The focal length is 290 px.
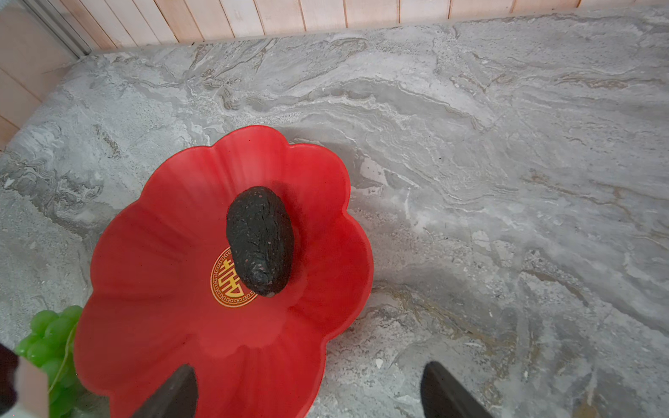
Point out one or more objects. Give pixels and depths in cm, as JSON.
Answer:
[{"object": "red scalloped fruit bowl", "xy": [139, 275], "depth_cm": 25.4}]

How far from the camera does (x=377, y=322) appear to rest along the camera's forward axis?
0.224 meters

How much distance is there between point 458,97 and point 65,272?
1.578 ft

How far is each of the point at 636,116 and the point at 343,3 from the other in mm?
353

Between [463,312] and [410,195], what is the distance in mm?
102

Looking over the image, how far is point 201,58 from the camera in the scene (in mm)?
459

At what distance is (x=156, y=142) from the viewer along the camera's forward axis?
0.382m

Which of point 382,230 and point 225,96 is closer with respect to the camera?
point 382,230

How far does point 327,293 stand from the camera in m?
0.219

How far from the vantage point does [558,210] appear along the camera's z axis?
0.242 meters

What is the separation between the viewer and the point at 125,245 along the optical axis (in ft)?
0.842

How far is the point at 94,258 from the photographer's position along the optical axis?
0.239 metres

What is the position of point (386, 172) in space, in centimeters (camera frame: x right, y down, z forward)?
(4.8, -3.3, 28.7)

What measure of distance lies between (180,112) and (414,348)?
16.21 inches

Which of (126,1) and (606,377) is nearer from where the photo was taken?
(606,377)

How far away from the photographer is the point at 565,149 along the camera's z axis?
0.265 m

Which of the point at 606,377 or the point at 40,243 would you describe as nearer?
the point at 606,377

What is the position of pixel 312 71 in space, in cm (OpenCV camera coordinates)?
(-3.2, -17.2, 38.4)
